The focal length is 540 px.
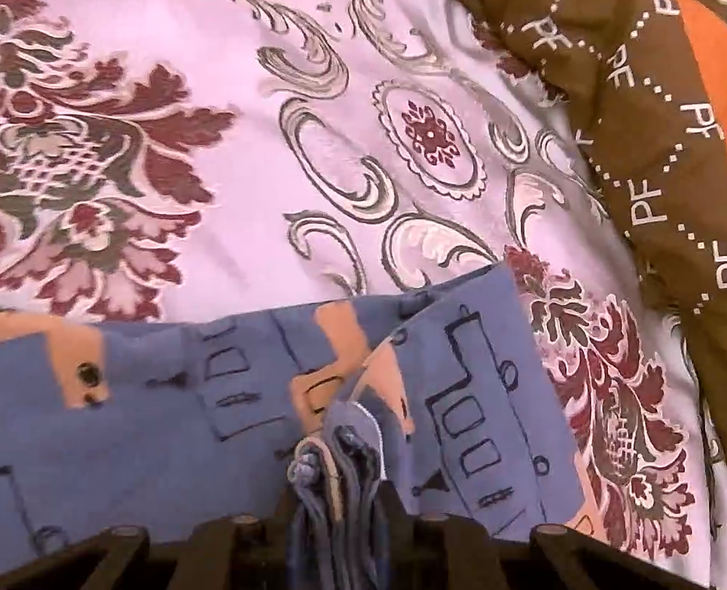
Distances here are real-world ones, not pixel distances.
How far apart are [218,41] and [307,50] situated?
5.4 cm

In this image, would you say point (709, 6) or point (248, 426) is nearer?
point (248, 426)

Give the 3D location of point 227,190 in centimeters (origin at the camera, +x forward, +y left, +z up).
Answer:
(21.6, 5.5, 4.4)

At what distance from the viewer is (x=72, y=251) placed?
169mm

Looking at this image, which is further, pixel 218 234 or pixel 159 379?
pixel 218 234

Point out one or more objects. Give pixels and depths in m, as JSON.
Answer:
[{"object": "pants", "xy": [57, 414], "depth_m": 0.141}, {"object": "brown quilt", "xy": [717, 174], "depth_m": 0.287}, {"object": "bedspread", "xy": [57, 101], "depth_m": 0.196}]

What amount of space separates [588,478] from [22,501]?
0.783 feet

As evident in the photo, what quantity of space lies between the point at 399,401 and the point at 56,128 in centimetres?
17.2

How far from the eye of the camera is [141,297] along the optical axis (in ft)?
0.58

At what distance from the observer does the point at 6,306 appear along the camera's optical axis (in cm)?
14.9

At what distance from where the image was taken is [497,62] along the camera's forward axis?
36.5 centimetres

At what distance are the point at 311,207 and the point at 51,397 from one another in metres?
0.14

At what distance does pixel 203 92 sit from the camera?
23.4cm

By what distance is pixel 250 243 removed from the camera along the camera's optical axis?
0.21 m

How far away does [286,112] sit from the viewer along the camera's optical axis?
250 millimetres

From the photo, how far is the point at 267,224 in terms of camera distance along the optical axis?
22.0 centimetres

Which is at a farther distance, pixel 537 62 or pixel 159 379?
pixel 537 62

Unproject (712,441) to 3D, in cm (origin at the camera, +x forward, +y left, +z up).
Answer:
(30.0, -23.8, -9.1)
